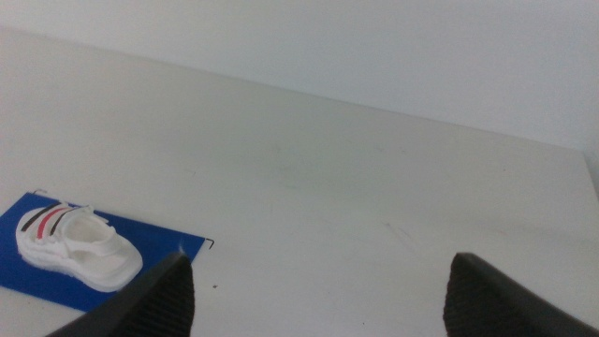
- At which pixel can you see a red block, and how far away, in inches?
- I don't see the red block anywhere in the frame.
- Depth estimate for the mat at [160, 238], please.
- I'd estimate 16.1 inches.
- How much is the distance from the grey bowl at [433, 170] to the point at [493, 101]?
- I can't see the grey bowl here.
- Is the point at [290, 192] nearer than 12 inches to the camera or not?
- no
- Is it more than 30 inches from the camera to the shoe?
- no
